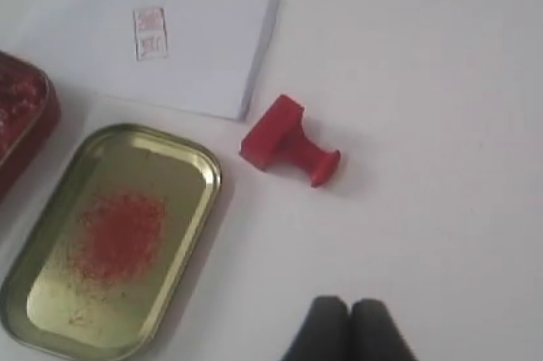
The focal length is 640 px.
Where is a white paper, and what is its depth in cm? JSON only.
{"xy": [93, 32], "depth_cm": 41.6}
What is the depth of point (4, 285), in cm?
33.7
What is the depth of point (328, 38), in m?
0.431
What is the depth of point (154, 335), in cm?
33.7
